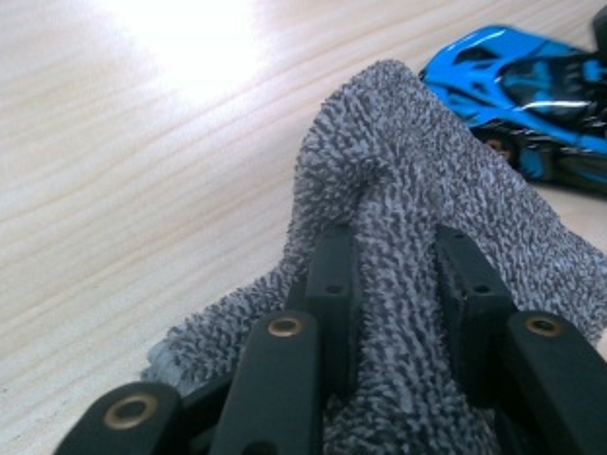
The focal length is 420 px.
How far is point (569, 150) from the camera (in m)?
0.155
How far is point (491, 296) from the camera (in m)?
0.071
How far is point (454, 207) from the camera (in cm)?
10.8
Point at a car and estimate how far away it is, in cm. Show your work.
Position in the image: (532, 90)
Opposite edges: (581, 189), (606, 57)
Span in the image = √((606 − 581)² + (189 − 57)²) = 134 px
Actual span ≈ 5.2 cm
Depth = focal length × actual span ÷ span in the image = 420 × 5.2 ÷ 134 = 16.3 cm
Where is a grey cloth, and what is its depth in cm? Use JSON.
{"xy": [397, 174], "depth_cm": 9.9}
